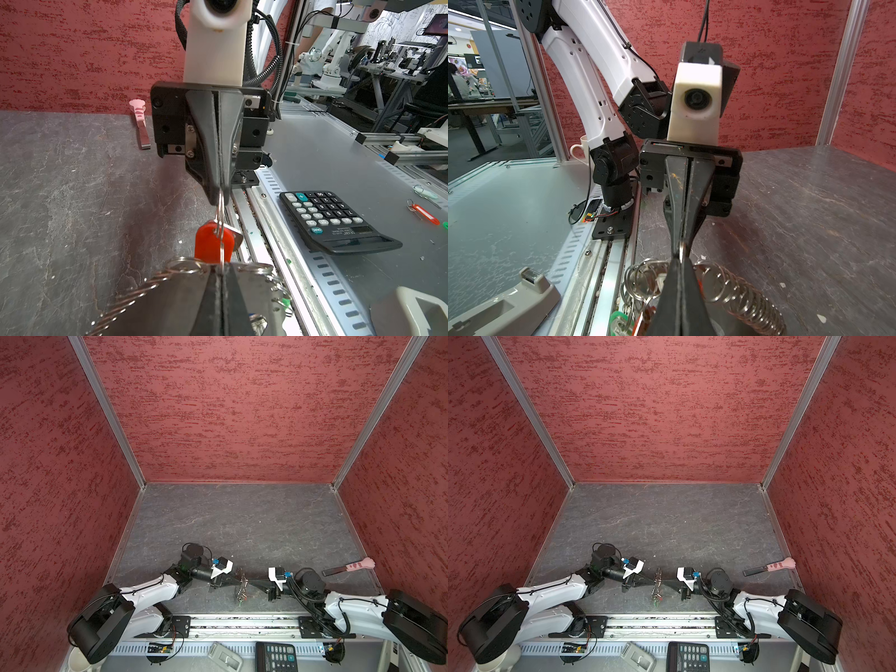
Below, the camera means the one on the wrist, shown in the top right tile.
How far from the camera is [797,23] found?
0.593 meters

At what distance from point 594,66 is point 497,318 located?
358mm

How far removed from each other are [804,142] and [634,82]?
2.578ft

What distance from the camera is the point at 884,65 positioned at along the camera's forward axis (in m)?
0.536

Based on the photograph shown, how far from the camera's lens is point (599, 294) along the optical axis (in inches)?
10.72

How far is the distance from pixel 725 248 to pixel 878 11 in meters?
0.807

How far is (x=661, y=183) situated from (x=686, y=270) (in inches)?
4.77

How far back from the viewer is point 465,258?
336 mm

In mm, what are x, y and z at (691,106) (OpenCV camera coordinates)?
(15, -42, 136)

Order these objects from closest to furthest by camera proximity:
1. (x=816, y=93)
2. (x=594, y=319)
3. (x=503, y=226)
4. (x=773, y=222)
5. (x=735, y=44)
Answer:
(x=594, y=319) → (x=773, y=222) → (x=503, y=226) → (x=735, y=44) → (x=816, y=93)

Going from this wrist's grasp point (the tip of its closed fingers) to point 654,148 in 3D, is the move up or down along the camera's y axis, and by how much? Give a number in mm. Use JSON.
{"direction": "up", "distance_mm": 65}

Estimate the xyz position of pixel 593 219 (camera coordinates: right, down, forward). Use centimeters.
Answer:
(-16.3, 10.0, 40.4)

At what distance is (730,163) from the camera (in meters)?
0.186

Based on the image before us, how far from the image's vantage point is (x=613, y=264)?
0.312 m

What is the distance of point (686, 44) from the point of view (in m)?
0.134

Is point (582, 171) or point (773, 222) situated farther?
point (582, 171)

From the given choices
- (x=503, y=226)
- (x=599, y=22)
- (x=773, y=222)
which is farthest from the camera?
(x=503, y=226)

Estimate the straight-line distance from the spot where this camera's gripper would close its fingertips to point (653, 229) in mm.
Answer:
289

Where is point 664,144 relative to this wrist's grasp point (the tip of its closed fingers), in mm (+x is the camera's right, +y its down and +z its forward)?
(-9, -70, 93)

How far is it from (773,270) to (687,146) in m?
0.236

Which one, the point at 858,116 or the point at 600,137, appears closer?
the point at 600,137

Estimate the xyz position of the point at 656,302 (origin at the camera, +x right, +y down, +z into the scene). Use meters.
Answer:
(-0.008, 0.066, 0.101)

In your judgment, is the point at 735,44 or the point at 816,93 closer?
the point at 735,44

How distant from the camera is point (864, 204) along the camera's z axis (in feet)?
1.312

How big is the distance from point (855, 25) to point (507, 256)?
1084mm

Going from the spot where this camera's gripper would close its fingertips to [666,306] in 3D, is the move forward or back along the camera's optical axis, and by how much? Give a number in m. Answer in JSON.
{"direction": "back", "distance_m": 0.029}

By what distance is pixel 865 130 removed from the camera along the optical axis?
60.5 cm
